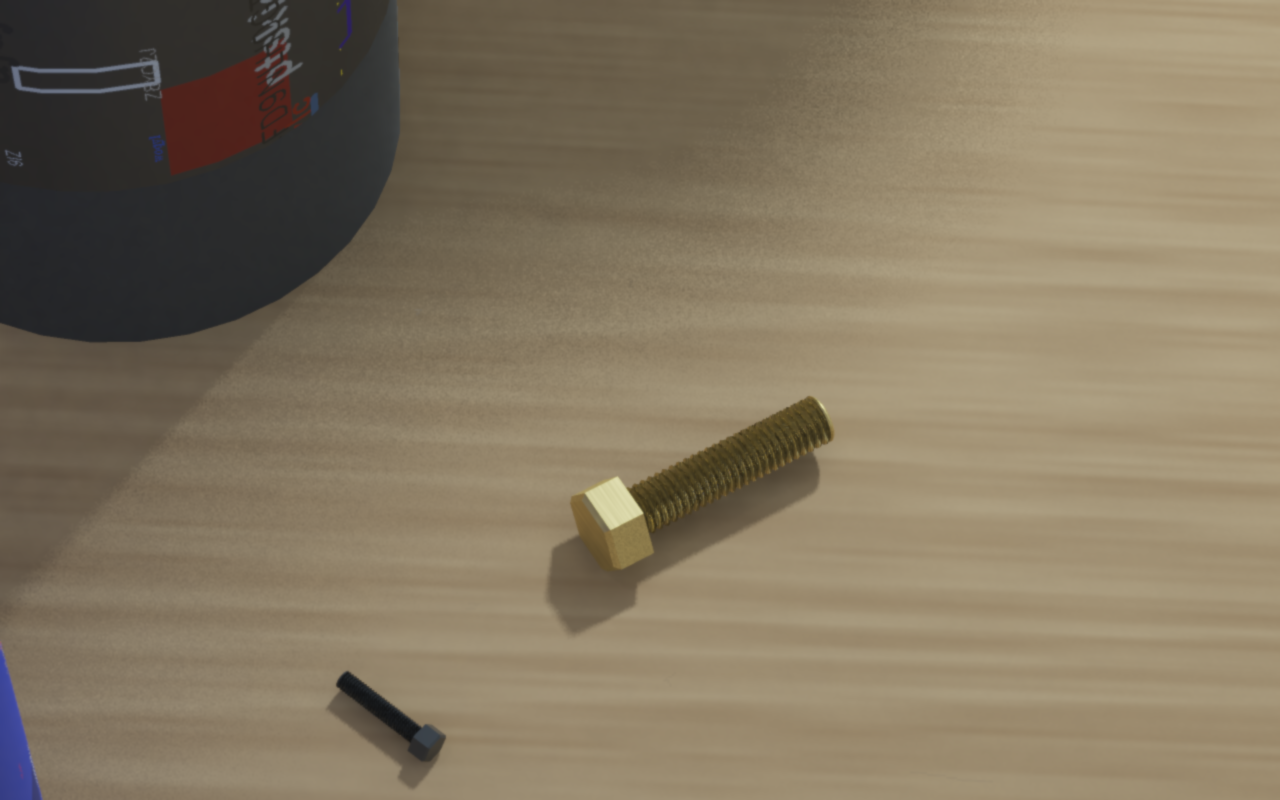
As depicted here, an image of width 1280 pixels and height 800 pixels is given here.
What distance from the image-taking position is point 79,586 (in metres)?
0.478

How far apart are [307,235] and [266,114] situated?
0.119 feet

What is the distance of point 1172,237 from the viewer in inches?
20.47

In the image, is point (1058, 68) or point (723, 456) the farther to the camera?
point (1058, 68)

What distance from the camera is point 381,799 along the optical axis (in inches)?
18.17

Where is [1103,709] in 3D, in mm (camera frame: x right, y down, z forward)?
(68, 45, 474)

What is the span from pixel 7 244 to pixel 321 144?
0.049m

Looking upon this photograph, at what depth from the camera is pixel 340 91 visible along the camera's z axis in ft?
1.572

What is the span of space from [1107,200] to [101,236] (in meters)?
0.162

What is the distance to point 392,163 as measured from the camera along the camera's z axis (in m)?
0.520

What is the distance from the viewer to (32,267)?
485 mm

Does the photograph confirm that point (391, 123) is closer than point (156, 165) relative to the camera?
No

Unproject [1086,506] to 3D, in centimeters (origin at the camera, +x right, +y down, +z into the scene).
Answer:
(6.8, 1.6, 49.2)

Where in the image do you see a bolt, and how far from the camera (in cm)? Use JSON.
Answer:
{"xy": [693, 483], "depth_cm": 48.1}

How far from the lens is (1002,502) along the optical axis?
49.2 cm

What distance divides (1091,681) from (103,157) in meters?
0.162

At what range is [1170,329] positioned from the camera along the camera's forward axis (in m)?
0.510

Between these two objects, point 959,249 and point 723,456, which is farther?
point 959,249
